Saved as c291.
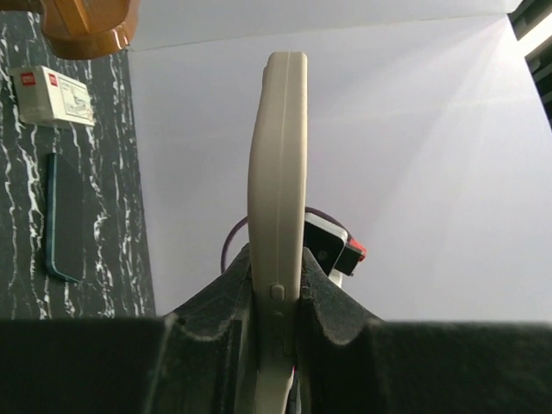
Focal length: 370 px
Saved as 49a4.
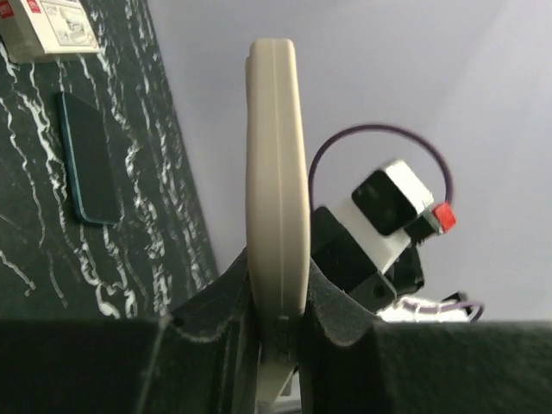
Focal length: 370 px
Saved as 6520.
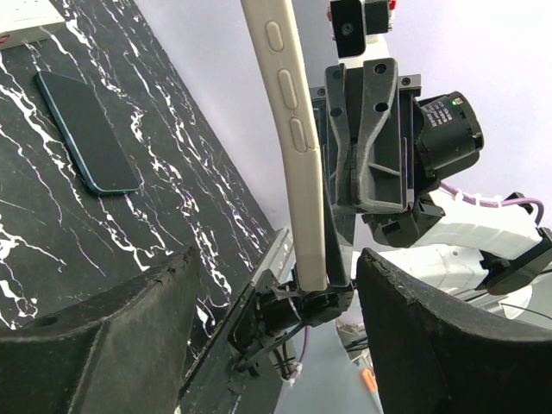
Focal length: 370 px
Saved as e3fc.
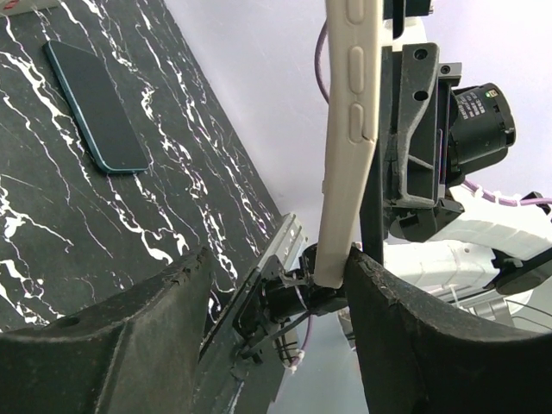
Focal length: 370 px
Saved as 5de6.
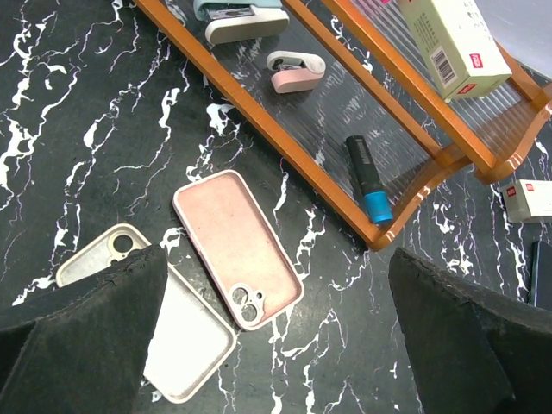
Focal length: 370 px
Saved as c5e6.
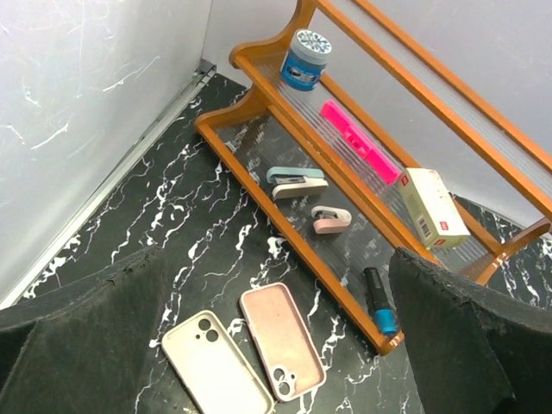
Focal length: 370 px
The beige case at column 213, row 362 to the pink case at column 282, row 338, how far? The distance from the beige case at column 213, row 362 to the pink case at column 282, row 338 is 9.8 centimetres.
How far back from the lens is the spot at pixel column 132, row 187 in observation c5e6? The depth of the spot at pixel column 132, row 187 in observation c5e6 is 57.2 centimetres.
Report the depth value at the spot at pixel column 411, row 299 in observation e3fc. From where the picture was taken, the spot at pixel column 411, row 299 in observation e3fc is about 8.9 centimetres away.
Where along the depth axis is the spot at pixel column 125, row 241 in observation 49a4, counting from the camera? The distance between the lens and the spot at pixel column 125, row 241 in observation 49a4 is 45.9 centimetres.
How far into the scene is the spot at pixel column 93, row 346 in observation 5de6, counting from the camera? Looking through the camera, the spot at pixel column 93, row 346 in observation 5de6 is about 9.2 centimetres away.
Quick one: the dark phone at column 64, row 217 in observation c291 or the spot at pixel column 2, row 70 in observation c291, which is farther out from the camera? Out of the spot at pixel column 2, row 70 in observation c291 and the dark phone at column 64, row 217 in observation c291, the one further from the camera is the dark phone at column 64, row 217 in observation c291.
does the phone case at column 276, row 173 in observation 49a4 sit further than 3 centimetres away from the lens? yes
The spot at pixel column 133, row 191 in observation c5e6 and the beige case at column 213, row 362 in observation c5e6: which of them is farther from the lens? Comparing how far the spot at pixel column 133, row 191 in observation c5e6 and the beige case at column 213, row 362 in observation c5e6 are from the camera, the farther is the spot at pixel column 133, row 191 in observation c5e6.
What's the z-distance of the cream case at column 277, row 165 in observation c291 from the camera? The cream case at column 277, row 165 in observation c291 has a depth from the camera of 8.1 centimetres.
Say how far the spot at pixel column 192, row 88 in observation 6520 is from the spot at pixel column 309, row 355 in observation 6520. The Euclidean distance from the spot at pixel column 192, row 88 in observation 6520 to the spot at pixel column 309, row 355 in observation 6520 measures 54.5 centimetres.
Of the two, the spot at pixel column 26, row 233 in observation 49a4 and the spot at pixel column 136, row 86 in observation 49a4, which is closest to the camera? When the spot at pixel column 26, row 233 in observation 49a4 and the spot at pixel column 136, row 86 in observation 49a4 are compared by distance to the camera, the closer is the spot at pixel column 26, row 233 in observation 49a4.
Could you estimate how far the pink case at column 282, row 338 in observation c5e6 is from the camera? The z-distance from the camera to the pink case at column 282, row 338 in observation c5e6 is 50.4 centimetres.
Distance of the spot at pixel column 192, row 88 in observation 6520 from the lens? Seen from the camera, the spot at pixel column 192, row 88 in observation 6520 lies at a depth of 73.8 centimetres.
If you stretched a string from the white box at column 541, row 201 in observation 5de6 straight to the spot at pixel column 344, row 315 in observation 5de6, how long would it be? The straight-line distance between the white box at column 541, row 201 in observation 5de6 and the spot at pixel column 344, row 315 in observation 5de6 is 34.7 centimetres.
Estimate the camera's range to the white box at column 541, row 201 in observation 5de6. The distance between the lens and the white box at column 541, row 201 in observation 5de6 is 51.0 centimetres.
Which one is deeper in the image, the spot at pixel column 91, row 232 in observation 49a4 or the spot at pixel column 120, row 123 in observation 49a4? Looking at the spot at pixel column 120, row 123 in observation 49a4 and the spot at pixel column 91, row 232 in observation 49a4, the one further back is the spot at pixel column 120, row 123 in observation 49a4.
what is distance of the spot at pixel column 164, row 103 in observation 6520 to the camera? Measured from the camera, the spot at pixel column 164, row 103 in observation 6520 is 60.9 centimetres away.
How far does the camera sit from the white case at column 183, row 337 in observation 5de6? By my estimate, the white case at column 183, row 337 in observation 5de6 is 32.4 centimetres from the camera.
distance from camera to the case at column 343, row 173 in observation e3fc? Looking through the camera, the case at column 343, row 173 in observation e3fc is about 11.3 centimetres away.
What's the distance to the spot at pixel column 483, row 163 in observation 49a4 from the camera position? The z-distance from the camera to the spot at pixel column 483, row 163 in observation 49a4 is 72.3 centimetres.
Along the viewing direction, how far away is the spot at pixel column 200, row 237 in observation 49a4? Looking through the camera, the spot at pixel column 200, row 237 in observation 49a4 is about 71.8 centimetres away.
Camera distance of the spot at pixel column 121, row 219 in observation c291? Looking through the camera, the spot at pixel column 121, row 219 in observation c291 is about 64.0 centimetres away.
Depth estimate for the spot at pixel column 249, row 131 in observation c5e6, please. The estimated depth of the spot at pixel column 249, row 131 in observation c5e6 from the camera is 72.4 centimetres.
